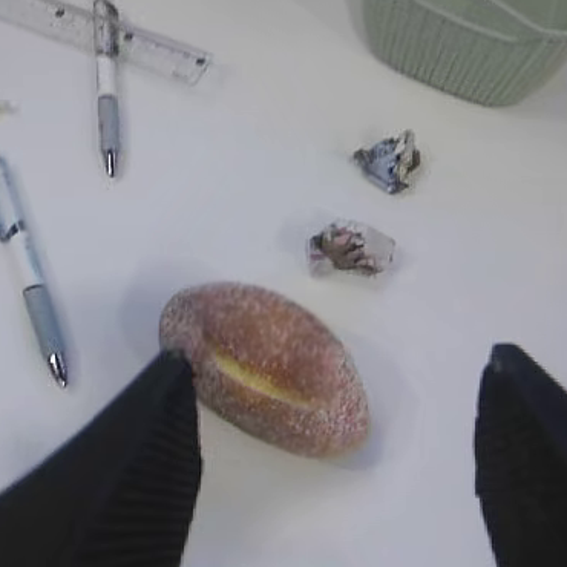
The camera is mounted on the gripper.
- Looking down the gripper's axis, how far ahead of the tips is the ruler? Use a full sentence.
- In the gripper's forward direction, the gap from the tips to the ruler measures 40.1 cm.
- How far to the left or right of where the gripper is pointing is the bread seen at x=275, y=373? Use a full sentence.
- Seen from the wrist camera, the bread seen at x=275, y=373 is offset from the fingertips by 2.3 cm left.
- How much left-right adjustment before the fingers are lined up with the ruler? Use a full sentence.
- The off-center distance of the ruler from the gripper centerline is 17.0 cm left.
- How far in the gripper's pointing direction does the bread seen at x=275, y=373 lie beyond the fingertips? Use a full sentence.
- The gripper's remaining advance to be level with the bread seen at x=275, y=373 is 17.6 cm.
